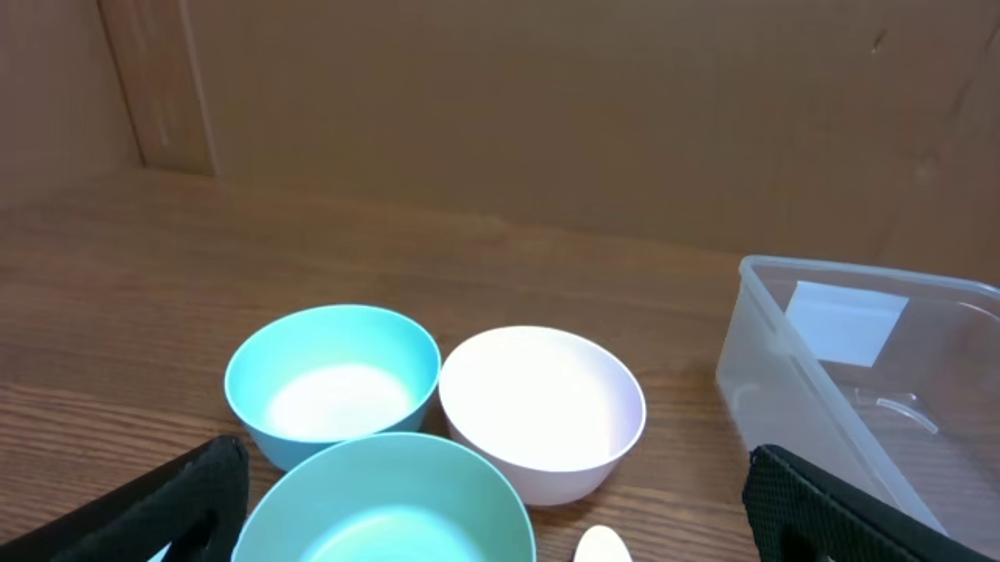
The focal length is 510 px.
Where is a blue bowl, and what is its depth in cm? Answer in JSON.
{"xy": [332, 373], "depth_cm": 34.7}
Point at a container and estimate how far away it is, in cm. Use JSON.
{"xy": [542, 403], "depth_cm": 34.2}
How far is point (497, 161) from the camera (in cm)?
58.6
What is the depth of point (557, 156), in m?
0.576
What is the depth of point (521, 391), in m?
0.347
